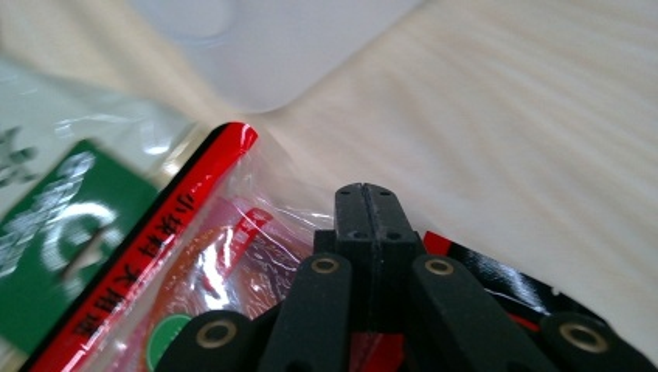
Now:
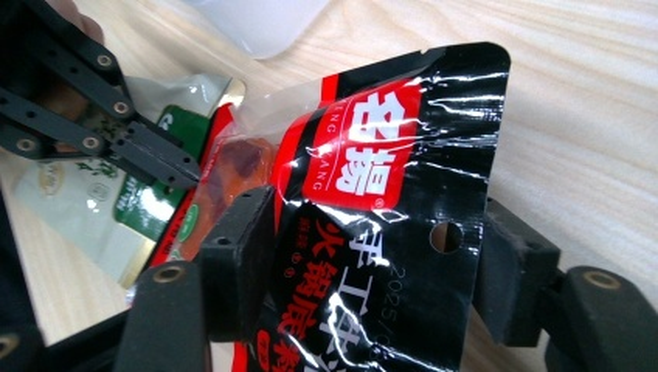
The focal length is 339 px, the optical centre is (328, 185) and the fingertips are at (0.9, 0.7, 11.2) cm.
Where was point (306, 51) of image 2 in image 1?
[306, 117]
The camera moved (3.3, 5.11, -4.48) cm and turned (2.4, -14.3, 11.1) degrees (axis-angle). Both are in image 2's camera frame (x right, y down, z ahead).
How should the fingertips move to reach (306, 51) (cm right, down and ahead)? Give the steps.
Same point in image 1: (306, 117)
Lens distortion: small
Without the rotation = (306, 117) rotated by (-2.4, 14.3, -11.1) degrees = (379, 128)
Parallax in y = 128 - 51 = 77 px
Pixels from centre = 128 - 185 = -57 px
Depth = (focal length * move down - pixels from centre * move ahead) / parallax = (339 * 5.11 - (-57) * (-4.48)) / 77 = (1732.29 - 255.36) / 77 = 1476.93 / 77 = 19.2 cm
Right of the camera = (x - centre x) * depth / focal length = (306 - 328) * 19.2 / 339 = -1.2 cm
Down from the camera = (y - centre y) * depth / focal length = (51 - 185) * 19.2 / 339 = -7.6 cm
From the fingertips = (right, down, depth) - fingertips = (-1.2, -7.6, 19.2) - (0.9, 0.7, 11.2) = (-2.1, -8.3, 8.0) cm
Would the fingertips close on that exact spot? no
